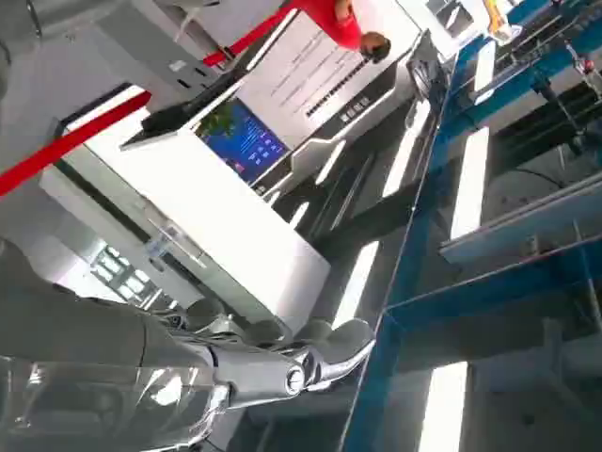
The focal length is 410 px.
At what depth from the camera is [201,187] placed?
3.617 metres

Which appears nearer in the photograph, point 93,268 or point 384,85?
point 93,268

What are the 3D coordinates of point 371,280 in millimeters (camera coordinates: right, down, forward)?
(567, 445, 3400)

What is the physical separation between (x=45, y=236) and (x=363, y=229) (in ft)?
10.992

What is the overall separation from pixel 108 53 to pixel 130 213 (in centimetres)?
236.1

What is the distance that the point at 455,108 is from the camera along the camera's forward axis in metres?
4.507

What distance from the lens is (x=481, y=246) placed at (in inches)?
103.30

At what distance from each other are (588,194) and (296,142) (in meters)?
5.375

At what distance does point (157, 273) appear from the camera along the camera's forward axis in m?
3.833

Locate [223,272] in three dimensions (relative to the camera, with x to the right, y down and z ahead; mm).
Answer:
(-672, 399, 3457)

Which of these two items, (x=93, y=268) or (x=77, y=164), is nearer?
(x=77, y=164)

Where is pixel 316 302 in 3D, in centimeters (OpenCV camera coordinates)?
(14.0, 73.7, 393.2)

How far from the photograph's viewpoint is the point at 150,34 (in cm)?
137.3

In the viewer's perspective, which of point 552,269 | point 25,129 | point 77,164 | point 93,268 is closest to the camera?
point 552,269

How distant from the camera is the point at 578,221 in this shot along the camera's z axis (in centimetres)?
222.2

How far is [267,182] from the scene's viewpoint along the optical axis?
21.453 feet

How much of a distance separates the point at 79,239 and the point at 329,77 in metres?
4.856

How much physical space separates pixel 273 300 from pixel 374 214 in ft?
4.984

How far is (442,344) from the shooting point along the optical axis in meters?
2.356

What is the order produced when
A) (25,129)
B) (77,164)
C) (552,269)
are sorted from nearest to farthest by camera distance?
1. (552,269)
2. (25,129)
3. (77,164)

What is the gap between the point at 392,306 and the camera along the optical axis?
8.510ft

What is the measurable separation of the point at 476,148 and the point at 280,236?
1904 mm

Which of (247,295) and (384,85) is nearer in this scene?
(247,295)
